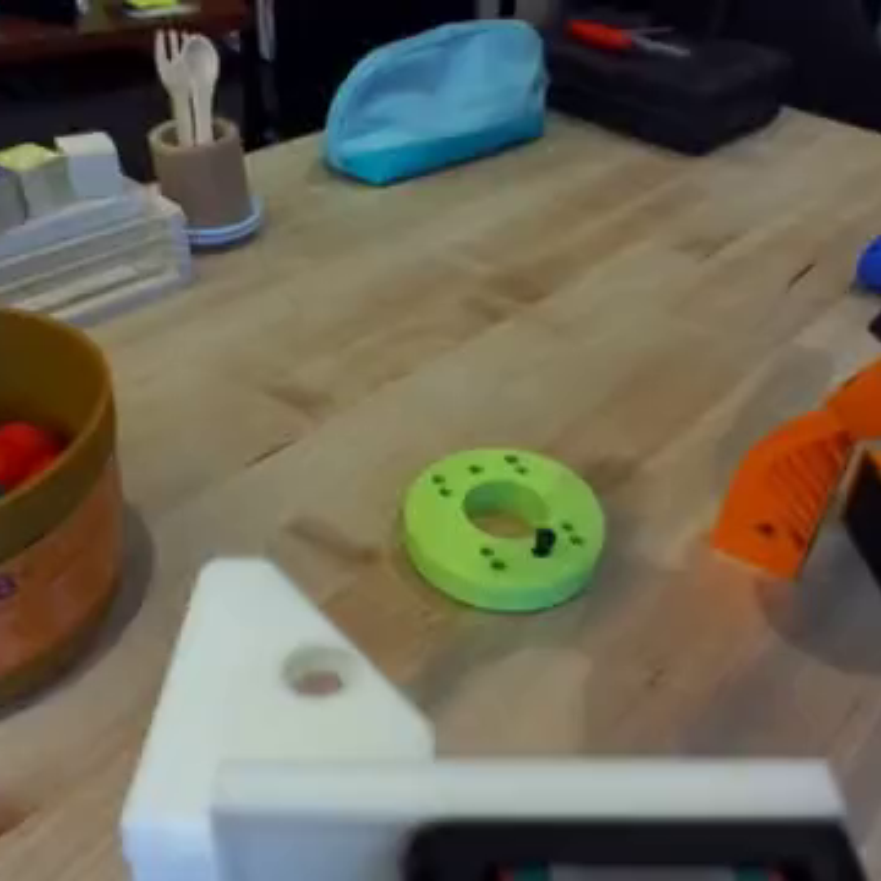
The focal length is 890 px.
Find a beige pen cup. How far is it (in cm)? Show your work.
Pixel: (204, 182)
Opposite edges: (160, 181), (245, 166)
Size in pixels = √((245 - 160)² + (181 - 166)²) = 86 px
Physical size ≈ 5.6 cm
Depth = focal length · physical size / size in pixels = 890 · 5.6 / 86 = 58.0 cm
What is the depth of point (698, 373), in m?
0.519
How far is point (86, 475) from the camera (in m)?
0.294
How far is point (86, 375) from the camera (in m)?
0.340
